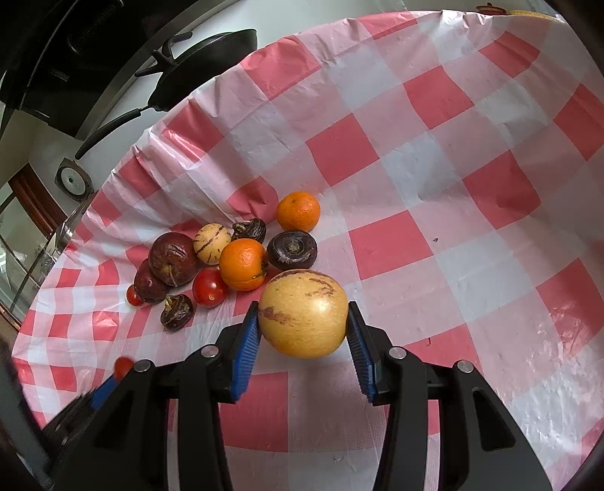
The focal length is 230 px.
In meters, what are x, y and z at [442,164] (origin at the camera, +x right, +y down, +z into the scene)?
(0.119, -0.073, 0.163)

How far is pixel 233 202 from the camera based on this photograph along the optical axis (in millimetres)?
254

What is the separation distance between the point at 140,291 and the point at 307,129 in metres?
0.272

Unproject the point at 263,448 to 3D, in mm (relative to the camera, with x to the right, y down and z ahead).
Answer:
(-24, 120, 101)

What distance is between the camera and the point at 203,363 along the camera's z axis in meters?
0.068

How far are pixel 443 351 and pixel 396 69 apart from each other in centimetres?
22.2

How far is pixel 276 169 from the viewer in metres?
0.224

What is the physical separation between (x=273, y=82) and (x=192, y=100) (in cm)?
8.2

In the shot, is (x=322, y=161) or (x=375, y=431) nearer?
(x=375, y=431)

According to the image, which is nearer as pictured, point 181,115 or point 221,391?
point 221,391

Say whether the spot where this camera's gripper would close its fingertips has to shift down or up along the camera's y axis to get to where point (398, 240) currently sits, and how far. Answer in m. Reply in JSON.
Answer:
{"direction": "up", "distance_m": 0.045}

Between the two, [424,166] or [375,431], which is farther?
[424,166]

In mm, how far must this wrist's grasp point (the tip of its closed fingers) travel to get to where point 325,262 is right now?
67

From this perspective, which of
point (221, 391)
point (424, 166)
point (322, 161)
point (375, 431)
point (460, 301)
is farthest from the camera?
point (322, 161)

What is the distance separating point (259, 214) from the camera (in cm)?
26.1

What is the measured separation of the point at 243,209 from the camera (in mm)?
261

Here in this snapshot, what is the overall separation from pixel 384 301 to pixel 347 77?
7.25 inches

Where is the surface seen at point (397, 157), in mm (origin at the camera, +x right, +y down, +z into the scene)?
(84, -84, 185)

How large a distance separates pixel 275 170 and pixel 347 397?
207mm

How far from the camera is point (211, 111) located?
0.581 ft

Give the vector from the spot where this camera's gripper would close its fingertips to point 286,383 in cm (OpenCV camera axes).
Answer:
(-1.2, 4.7, 0.0)

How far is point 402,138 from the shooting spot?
0.582ft

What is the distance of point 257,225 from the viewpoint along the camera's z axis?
24.1cm

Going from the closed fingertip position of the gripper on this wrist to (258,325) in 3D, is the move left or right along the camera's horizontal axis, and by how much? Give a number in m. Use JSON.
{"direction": "left", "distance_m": 0.023}

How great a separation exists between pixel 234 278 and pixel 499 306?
0.624 ft

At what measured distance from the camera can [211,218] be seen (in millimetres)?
261

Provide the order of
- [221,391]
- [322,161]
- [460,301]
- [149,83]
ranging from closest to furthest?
[221,391]
[460,301]
[322,161]
[149,83]
